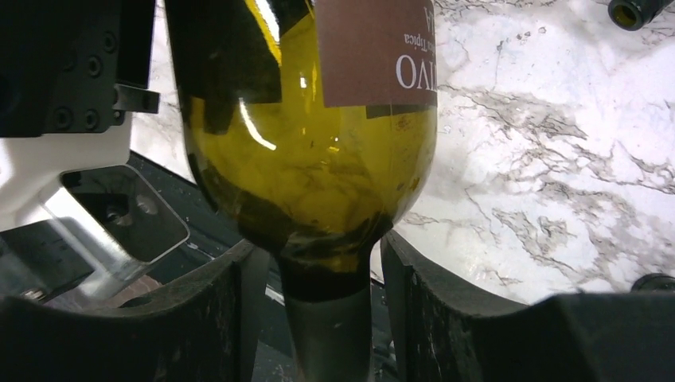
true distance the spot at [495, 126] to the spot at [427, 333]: 28 centimeters
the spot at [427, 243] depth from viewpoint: 34 centimeters
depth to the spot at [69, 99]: 9 centimeters
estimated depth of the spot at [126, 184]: 14 centimeters
